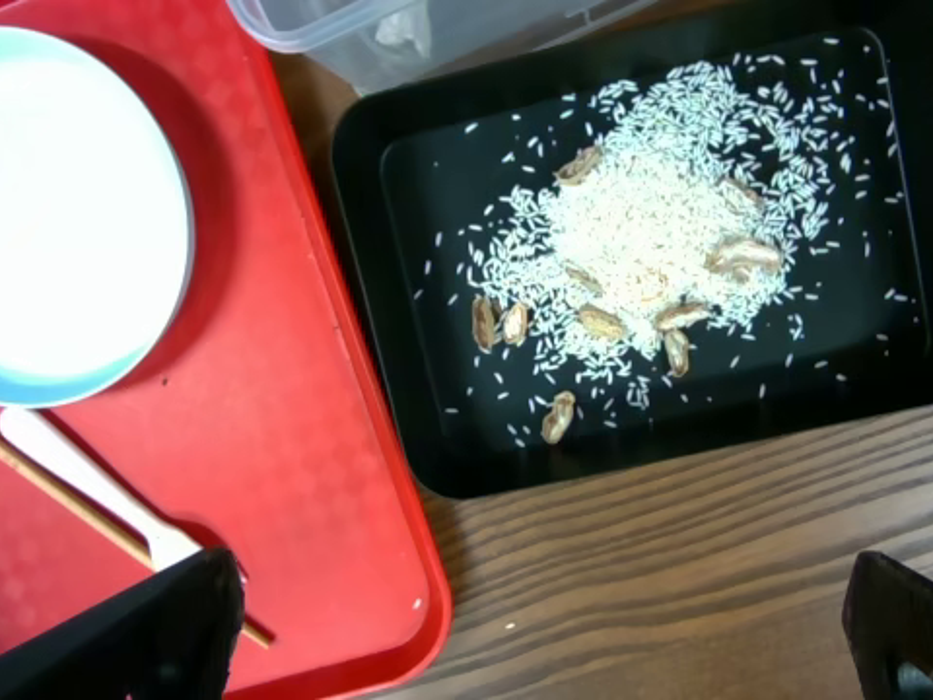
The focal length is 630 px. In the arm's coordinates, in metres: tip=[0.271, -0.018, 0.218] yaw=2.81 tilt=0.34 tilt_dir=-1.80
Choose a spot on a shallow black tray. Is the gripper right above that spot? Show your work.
Shallow black tray: pixel (420, 175)
Going straight down, the gripper lands at: (560, 377)
Error right in the image ≈ -0.069 m
Error up in the image ≈ 0.100 m
Image right, in the arm's axes = (cos(yaw), sin(yaw)) = (cos(2.81), sin(2.81)) = (-0.946, 0.326)
Image up, in the arm's axes = (-sin(yaw), cos(yaw)) = (-0.326, -0.946)
Move = error right × image right + error up × image up = -0.069 × (-0.946, 0.326) + 0.100 × (-0.326, -0.946) = (0.033, -0.117) m
New position = tip + move = (0.271, -0.018) + (0.033, -0.117) = (0.304, -0.135) m
Distance to move = √(0.033² + (-0.117)²) = 0.122 m
Lined up (within 0.02 m)? 0.122 ≥ 0.02, so no
